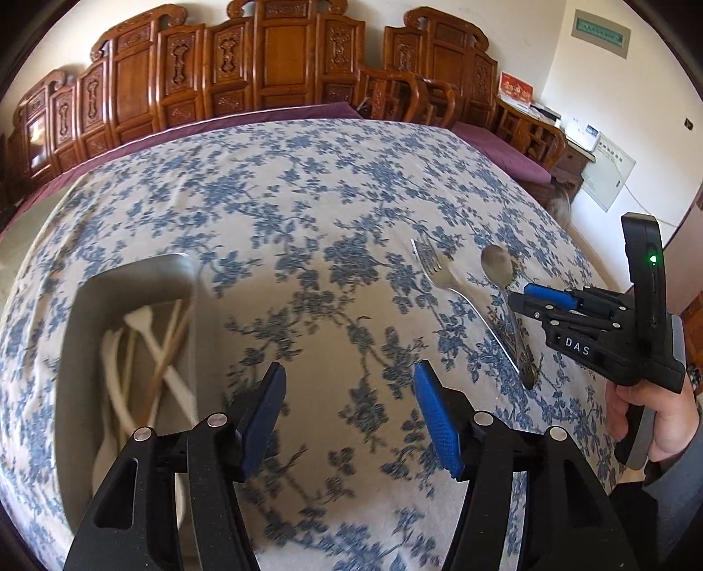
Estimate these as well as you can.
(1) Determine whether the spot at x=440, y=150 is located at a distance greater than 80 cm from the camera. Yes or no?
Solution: no
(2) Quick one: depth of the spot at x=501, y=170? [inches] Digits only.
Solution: 19.0
